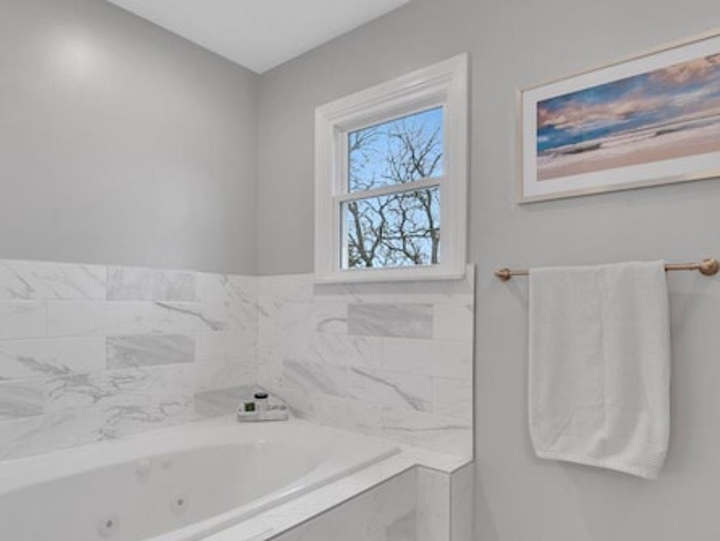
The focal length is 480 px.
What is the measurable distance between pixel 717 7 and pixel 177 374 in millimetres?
2600

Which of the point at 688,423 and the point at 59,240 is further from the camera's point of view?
the point at 59,240

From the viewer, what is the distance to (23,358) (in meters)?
1.83

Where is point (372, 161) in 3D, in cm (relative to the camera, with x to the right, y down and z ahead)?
(6, -58, 264)

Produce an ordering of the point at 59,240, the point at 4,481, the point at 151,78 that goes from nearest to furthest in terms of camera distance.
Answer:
1. the point at 4,481
2. the point at 59,240
3. the point at 151,78

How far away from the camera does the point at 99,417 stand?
6.75 ft

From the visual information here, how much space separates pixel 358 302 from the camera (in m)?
2.48

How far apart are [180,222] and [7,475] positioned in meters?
1.38

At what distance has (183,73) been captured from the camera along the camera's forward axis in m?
2.57

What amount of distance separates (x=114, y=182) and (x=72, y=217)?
0.90ft

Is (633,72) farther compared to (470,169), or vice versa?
(470,169)

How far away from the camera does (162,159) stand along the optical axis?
2.43 meters

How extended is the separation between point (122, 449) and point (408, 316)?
4.68 ft

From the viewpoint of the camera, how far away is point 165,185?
2.44m

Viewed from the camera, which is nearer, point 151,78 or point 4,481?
point 4,481

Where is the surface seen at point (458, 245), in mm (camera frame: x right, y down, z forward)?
(421, -105, 2170)

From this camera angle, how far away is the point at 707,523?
163 centimetres

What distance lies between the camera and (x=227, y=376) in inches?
105

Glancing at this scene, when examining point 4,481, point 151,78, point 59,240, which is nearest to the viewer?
point 4,481

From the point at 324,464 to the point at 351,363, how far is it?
2.18ft

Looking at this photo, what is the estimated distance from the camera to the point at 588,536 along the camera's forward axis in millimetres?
1814

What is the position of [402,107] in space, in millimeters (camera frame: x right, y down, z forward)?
(197, -805, 2473)

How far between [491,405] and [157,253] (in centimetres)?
174
